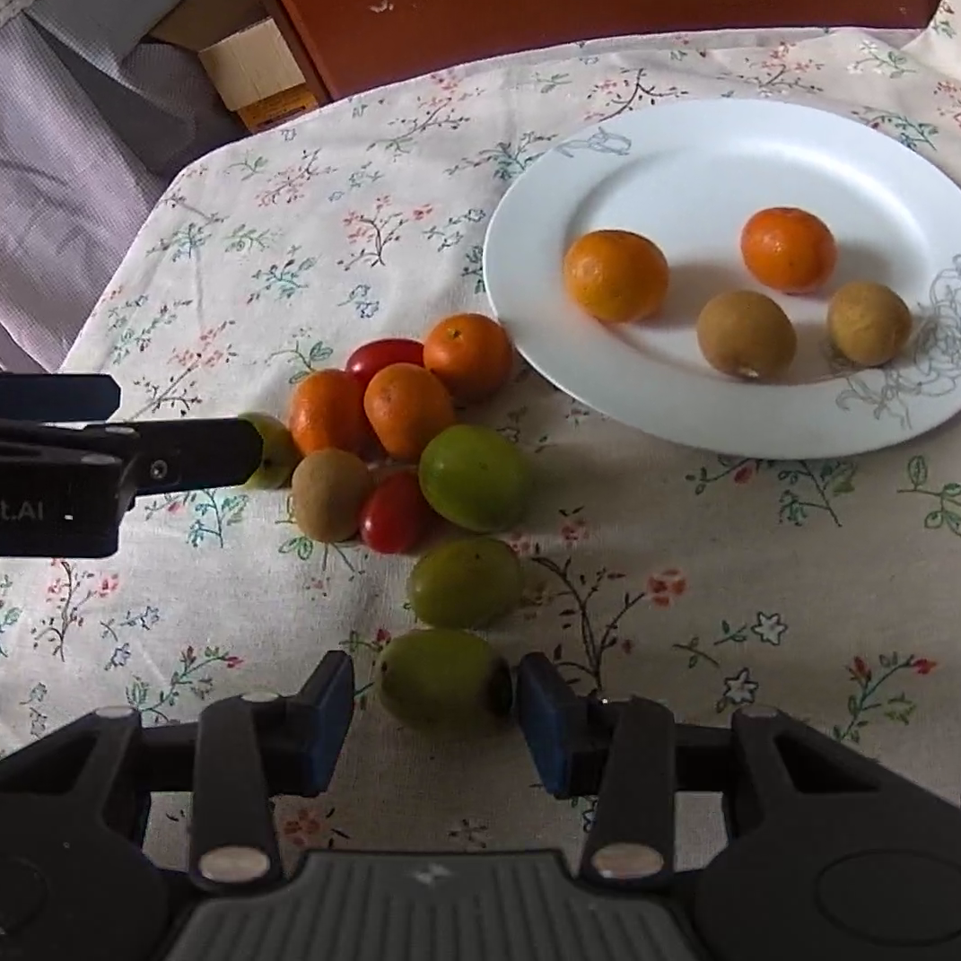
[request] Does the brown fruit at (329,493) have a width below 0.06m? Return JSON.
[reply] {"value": true}
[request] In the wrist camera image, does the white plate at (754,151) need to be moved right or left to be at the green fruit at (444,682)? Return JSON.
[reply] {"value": "left"}
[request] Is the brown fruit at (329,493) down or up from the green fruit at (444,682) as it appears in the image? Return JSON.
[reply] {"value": "up"}
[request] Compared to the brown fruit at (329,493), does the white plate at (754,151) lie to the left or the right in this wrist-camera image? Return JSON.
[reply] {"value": "right"}
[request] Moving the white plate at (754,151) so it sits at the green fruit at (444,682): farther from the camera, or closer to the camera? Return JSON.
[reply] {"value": "closer"}
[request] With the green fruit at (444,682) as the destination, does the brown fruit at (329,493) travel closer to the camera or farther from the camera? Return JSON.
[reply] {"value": "closer"}
